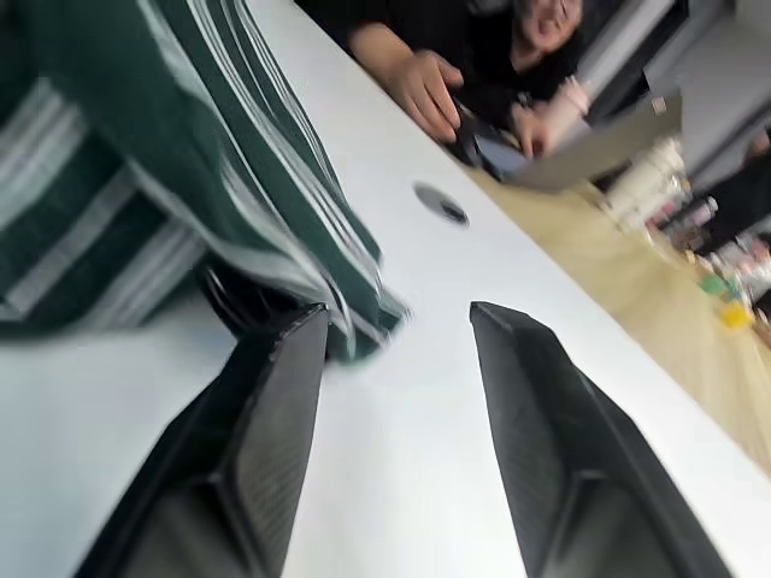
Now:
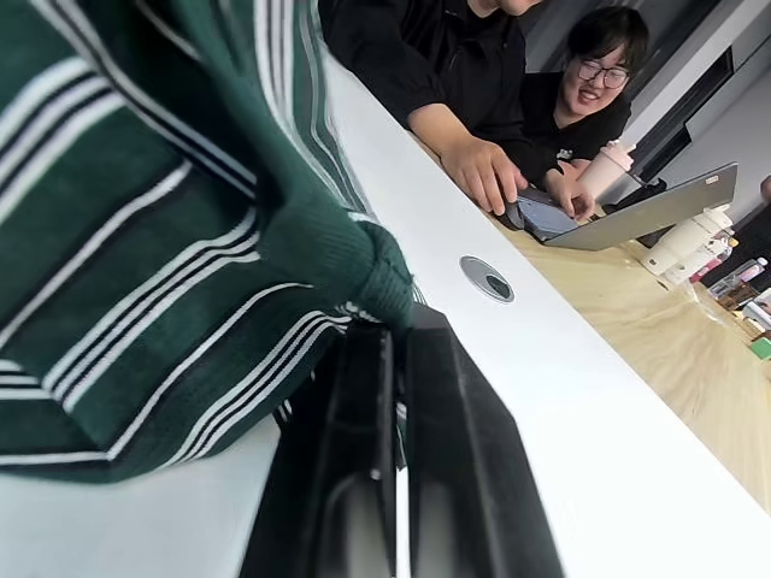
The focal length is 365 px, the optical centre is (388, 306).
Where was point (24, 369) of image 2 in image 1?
out of view
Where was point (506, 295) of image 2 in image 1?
[460, 220]
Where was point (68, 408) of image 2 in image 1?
out of view
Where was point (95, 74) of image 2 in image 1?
out of view
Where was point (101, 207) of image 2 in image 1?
out of view
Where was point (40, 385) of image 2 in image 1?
out of view
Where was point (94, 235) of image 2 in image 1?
out of view
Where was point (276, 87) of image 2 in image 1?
out of view
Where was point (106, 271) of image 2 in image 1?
out of view
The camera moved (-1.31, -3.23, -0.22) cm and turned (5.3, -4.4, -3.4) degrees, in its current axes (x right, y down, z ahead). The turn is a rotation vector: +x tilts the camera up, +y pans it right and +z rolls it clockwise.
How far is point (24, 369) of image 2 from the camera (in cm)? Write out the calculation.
Match in image 1: out of view, so can't triangulate
Depth ≈ 8.7 cm
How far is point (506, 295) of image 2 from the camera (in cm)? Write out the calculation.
Match in image 1: (460, 220)
Lens distortion: small
Without the rotation = (460, 220) rotated by (-5.3, 4.4, 3.4) degrees = (492, 259)
Disparity in y = 259 − 295 = -36 px
Pixels from centre = 259 − 306 = -47 px
Depth = (focal length × move down − pixels from centre × move ahead) ÷ disparity = (365 × (-3.23) − (-47) × (-0.22)) ÷ (-36) = (-1178.95 − 10.34) ÷ (-36) = -1189.29 ÷ (-36) = 33.0 cm
